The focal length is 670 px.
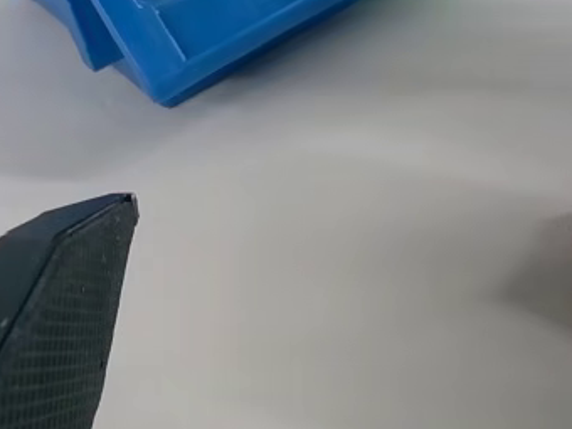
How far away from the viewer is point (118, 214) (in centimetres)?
9.6

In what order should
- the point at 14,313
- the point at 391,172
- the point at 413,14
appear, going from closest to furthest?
1. the point at 14,313
2. the point at 391,172
3. the point at 413,14

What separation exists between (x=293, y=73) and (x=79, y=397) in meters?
0.182

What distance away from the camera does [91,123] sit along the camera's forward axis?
9.52 inches

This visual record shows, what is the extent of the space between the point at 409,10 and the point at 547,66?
0.207 ft

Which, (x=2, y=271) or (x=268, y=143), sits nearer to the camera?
(x=2, y=271)

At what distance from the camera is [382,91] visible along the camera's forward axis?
229 mm

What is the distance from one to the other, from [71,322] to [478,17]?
21.9cm

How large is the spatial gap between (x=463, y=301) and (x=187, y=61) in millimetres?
113

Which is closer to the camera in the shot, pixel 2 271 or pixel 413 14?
pixel 2 271

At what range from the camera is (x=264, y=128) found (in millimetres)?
225

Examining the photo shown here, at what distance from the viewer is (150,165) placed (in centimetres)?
22.0

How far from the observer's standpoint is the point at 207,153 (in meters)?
0.220

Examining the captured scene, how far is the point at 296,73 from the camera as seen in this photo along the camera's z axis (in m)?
0.244

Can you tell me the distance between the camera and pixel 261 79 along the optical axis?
0.243 m

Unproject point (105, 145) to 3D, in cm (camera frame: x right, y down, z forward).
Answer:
(-6.3, -2.4, 23.2)

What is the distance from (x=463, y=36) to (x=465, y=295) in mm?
120

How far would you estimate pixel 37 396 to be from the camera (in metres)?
0.069

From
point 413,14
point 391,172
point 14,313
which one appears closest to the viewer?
point 14,313

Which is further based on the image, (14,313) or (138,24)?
(138,24)

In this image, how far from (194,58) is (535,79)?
0.115m

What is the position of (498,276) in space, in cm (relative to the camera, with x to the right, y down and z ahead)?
(5.5, 1.6, 16.9)

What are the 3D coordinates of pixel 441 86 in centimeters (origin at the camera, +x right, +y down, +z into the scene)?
(5.4, -4.4, 22.6)
